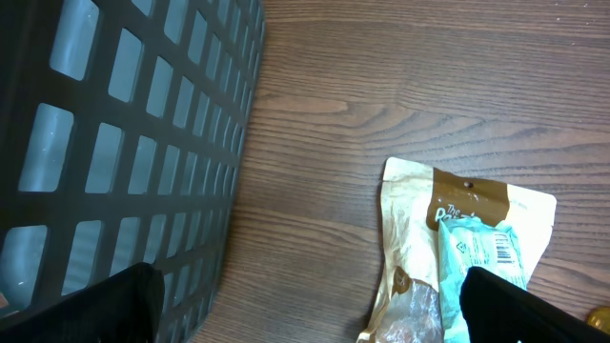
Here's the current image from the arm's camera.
**Question:** Should a hand pushing the snack pouch seen at (429,196) toward the gripper rest on its left side, camera's view?
**Answer:** no

**Question:** If the camera panned left, would the snack pouch seen at (429,196)'s distance from the centre of the view grow?
**Answer:** yes

**Question:** Would a gripper nudging the teal packet seen at (477,244) straight to the image's vertical midline push it left or right?
**Answer:** left

